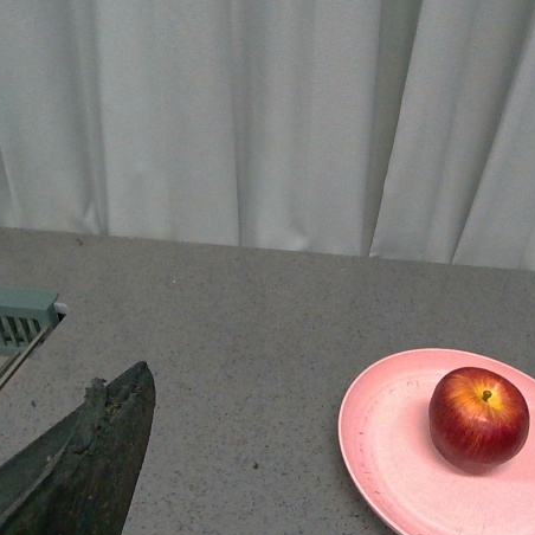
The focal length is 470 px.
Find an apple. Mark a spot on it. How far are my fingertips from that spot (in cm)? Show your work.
Where the fingertips would meet: pixel (350, 377), depth ≈ 10.2 cm
Apple: pixel (479, 417), depth ≈ 37.2 cm
Ahead = object depth - fingertip depth = 37.2 - 10.2 = 27.0 cm
Right of the fingertips ≈ 13.0 cm
Down from the fingertips ≈ 8.1 cm
Distance = √(ahead² + right² + down²) = √(27.0² + 13.0² + 8.1²) = 31.0 cm
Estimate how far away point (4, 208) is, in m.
0.773
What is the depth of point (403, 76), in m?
0.594
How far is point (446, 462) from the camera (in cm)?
41.0
